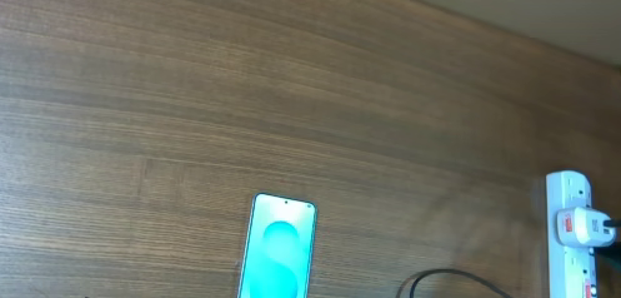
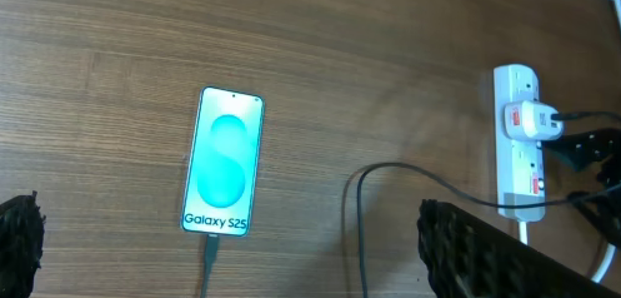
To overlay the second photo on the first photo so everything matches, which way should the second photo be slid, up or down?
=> Down
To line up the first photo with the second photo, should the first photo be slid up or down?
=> Up
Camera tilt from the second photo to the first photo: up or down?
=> Up
